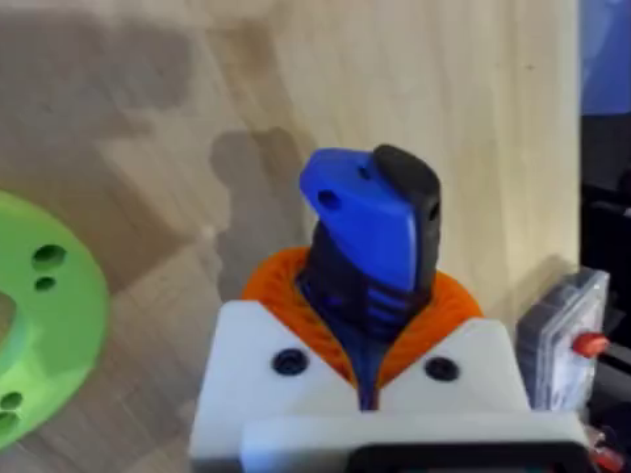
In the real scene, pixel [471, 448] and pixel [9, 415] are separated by 6.1 in, point to point.
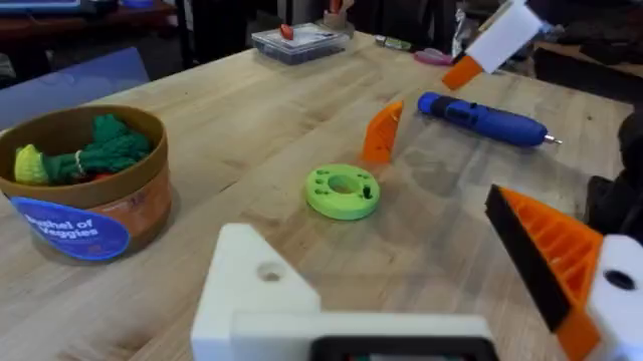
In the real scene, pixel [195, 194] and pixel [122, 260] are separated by 4.4 in, point to point.
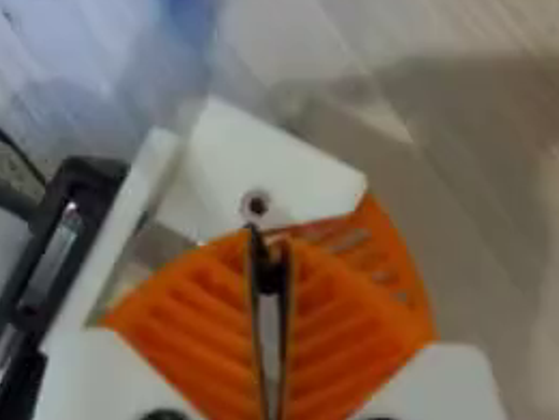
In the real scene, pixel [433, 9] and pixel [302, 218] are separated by 7.5 in, point to point.
